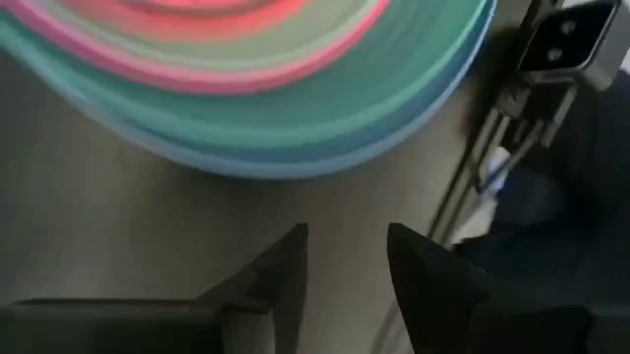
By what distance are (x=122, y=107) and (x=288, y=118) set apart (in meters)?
0.068

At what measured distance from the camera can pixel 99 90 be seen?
0.123 m

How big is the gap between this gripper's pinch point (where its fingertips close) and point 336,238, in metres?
0.100

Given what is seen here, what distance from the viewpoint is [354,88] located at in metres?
0.158

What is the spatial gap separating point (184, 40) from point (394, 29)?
0.101 meters

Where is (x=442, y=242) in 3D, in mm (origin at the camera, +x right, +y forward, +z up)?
(93, 237, -46)

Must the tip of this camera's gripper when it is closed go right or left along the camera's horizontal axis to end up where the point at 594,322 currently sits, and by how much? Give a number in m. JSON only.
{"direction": "right", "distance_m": 0.021}

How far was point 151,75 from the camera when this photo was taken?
12.6cm

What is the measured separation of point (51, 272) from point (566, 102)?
0.305m

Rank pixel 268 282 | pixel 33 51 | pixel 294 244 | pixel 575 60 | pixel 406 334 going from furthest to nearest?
pixel 406 334 → pixel 575 60 → pixel 33 51 → pixel 294 244 → pixel 268 282

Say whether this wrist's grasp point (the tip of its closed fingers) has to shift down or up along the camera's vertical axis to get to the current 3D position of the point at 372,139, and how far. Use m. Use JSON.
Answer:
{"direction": "up", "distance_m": 0.040}

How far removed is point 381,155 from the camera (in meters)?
0.210

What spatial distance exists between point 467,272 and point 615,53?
0.681ft

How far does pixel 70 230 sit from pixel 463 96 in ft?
0.825

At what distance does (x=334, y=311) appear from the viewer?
0.216 m

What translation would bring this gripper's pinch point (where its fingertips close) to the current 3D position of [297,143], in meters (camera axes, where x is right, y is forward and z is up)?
(-0.020, 0.042, 0.037)

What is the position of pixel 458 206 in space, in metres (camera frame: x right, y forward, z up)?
(0.104, 0.236, -0.020)

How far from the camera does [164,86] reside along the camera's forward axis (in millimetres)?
129

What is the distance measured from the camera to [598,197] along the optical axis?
0.979 feet

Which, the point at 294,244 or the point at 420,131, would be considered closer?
the point at 294,244

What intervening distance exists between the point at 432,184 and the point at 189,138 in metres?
0.165

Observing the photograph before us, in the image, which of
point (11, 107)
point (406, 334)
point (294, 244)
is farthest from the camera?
point (406, 334)

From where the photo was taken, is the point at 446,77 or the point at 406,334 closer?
the point at 446,77

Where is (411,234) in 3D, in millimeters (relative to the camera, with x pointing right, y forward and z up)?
(27, 93, -16)

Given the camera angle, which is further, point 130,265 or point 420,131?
point 420,131

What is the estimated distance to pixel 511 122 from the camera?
0.227 metres

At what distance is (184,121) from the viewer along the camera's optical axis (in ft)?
0.440
